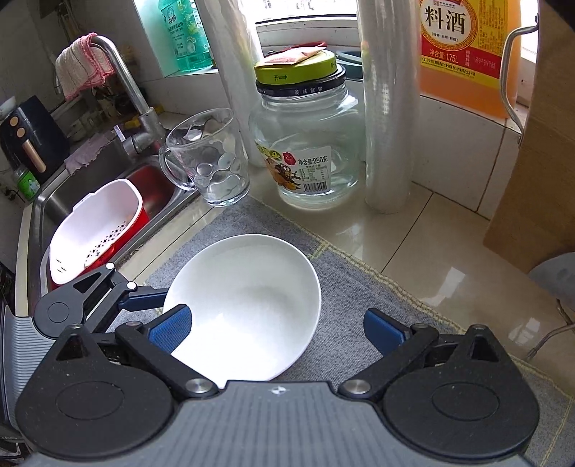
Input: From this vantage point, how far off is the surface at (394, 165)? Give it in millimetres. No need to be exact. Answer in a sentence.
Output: It's roughly 215mm from the lens.
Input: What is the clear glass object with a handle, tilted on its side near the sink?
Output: A glass mug
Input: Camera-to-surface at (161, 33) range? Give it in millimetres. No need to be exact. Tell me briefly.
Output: 417mm from the camera.
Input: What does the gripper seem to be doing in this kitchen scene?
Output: Reaching for a white cylindrical object
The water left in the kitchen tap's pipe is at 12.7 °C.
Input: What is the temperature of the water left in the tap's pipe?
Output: 12.7 °C
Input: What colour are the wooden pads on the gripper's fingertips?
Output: The pads are light blue and rounded, not wooden
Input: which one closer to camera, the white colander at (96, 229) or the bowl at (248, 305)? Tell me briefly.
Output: Looks like the bowl.
